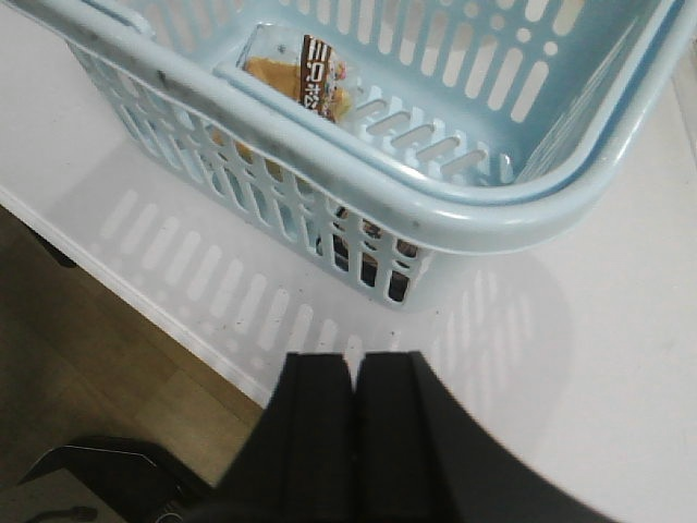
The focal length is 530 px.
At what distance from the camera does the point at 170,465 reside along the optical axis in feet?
3.476

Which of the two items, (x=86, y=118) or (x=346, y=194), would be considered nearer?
(x=346, y=194)

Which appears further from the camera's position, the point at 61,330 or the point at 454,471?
the point at 61,330

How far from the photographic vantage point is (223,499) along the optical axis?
0.071 meters

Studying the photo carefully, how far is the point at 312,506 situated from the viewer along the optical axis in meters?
0.071

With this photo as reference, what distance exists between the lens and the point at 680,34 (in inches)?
8.40

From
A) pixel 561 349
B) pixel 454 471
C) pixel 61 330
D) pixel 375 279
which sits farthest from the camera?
pixel 61 330

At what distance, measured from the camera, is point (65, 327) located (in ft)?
3.884

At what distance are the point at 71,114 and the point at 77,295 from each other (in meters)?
0.914

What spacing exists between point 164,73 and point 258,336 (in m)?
0.190

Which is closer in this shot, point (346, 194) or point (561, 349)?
point (346, 194)

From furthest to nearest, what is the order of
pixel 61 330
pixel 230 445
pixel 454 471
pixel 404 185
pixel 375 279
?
1. pixel 61 330
2. pixel 230 445
3. pixel 375 279
4. pixel 404 185
5. pixel 454 471

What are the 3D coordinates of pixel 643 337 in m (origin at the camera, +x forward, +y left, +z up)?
(0.353, -0.194, -0.058)

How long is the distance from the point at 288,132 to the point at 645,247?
307mm

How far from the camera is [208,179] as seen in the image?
35.1 centimetres

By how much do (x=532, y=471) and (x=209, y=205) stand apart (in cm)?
33.9

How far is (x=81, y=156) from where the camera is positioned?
40.0 cm

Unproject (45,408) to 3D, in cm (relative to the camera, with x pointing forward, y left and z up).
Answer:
(110.7, 61.3, -32.5)

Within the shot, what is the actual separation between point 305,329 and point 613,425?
197 mm

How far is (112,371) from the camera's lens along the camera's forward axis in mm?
1145

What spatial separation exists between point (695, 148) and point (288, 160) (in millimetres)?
377

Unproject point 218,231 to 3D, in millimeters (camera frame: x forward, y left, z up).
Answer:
(376, 89, 12)

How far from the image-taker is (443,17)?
1.223 ft
